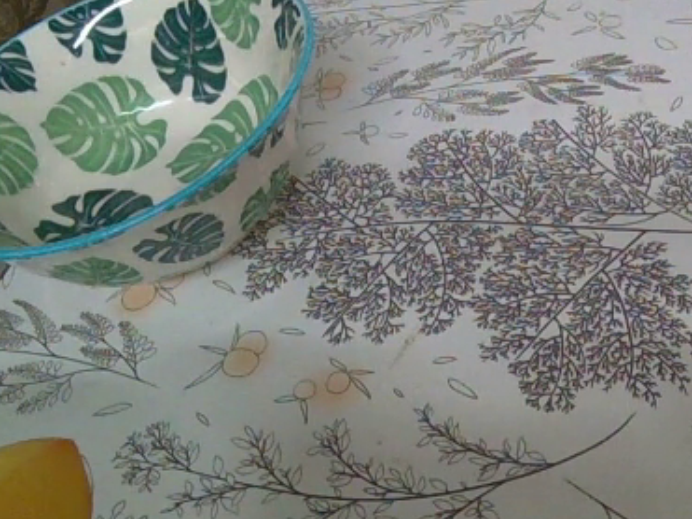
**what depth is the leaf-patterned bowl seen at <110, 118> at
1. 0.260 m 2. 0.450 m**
1

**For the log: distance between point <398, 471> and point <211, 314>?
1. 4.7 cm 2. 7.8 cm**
2

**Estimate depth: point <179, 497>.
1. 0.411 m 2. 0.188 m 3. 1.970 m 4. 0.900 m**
2

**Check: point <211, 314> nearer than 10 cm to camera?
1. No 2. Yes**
1

